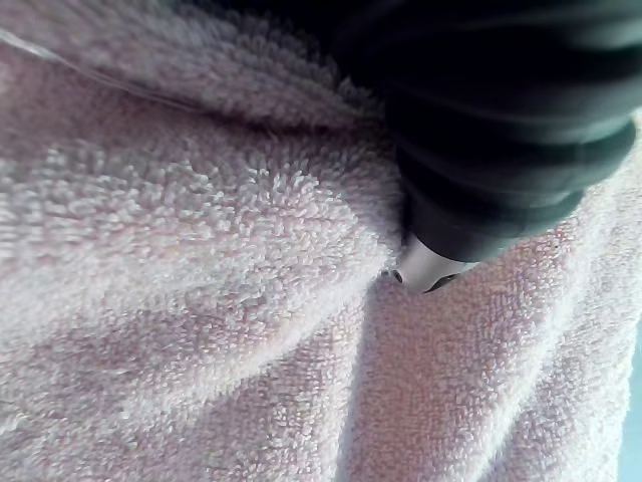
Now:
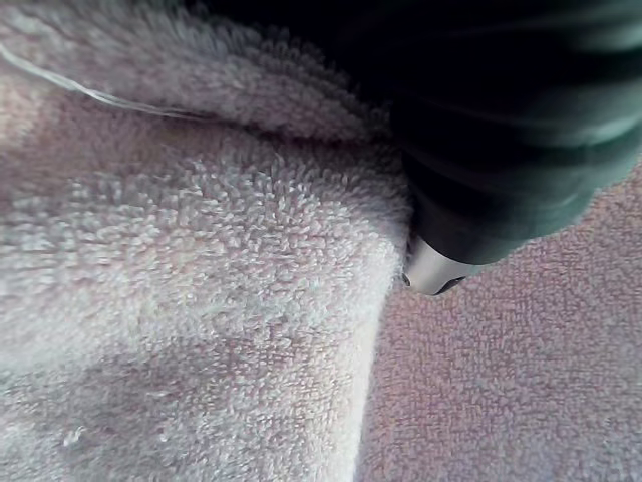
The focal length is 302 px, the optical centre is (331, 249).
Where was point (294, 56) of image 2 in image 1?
moved
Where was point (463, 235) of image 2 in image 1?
on the gripper
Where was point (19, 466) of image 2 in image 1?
out of view
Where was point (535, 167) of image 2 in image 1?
on the gripper
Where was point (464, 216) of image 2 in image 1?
on the gripper
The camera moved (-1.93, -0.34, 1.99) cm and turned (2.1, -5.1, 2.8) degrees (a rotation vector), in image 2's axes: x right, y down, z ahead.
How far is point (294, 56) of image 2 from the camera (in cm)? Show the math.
In image 1: it moved, so can't triangulate
Depth: about 6.6 cm
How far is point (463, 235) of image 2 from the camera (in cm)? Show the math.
In image 1: it moves with the camera, so can't triangulate
Depth: about 6.6 cm
